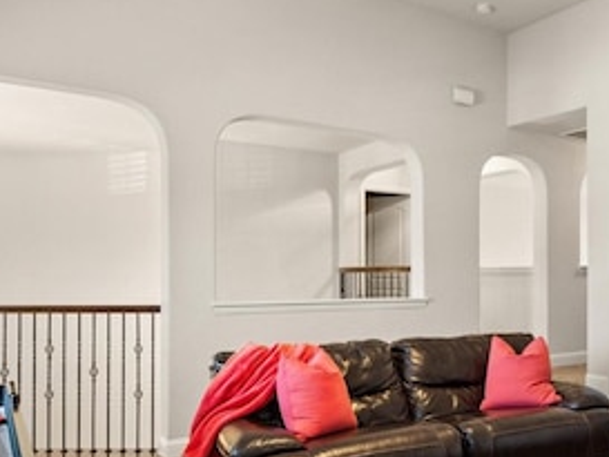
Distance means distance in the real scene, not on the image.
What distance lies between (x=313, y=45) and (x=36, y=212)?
528cm

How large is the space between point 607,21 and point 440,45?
140cm

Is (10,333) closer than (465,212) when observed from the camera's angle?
No

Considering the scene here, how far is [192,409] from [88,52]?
2310 mm

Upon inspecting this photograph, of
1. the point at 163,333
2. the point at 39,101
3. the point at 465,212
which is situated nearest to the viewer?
the point at 163,333

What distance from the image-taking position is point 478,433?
3064 mm

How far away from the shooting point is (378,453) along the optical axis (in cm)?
285

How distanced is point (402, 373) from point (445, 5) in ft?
10.6

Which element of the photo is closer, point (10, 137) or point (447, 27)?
point (447, 27)

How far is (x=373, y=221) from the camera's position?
10.3m

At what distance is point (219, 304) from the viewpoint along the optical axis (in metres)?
4.83

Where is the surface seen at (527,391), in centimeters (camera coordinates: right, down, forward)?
(121, 89, 349)

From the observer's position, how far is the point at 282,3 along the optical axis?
5.13 metres

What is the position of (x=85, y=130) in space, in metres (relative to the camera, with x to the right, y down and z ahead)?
(-2.16, -1.00, 7.87)

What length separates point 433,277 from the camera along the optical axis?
217 inches

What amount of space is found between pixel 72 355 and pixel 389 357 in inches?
242

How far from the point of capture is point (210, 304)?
4.79 m

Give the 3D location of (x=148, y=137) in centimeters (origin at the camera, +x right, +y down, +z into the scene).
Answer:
(-163, -99, 820)

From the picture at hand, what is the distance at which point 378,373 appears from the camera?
11.8 feet

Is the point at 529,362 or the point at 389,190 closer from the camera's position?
the point at 529,362

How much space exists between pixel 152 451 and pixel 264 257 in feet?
12.1

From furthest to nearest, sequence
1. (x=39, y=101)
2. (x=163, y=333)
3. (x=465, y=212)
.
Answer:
(x=39, y=101)
(x=465, y=212)
(x=163, y=333)

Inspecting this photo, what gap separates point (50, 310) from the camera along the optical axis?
5.24 meters
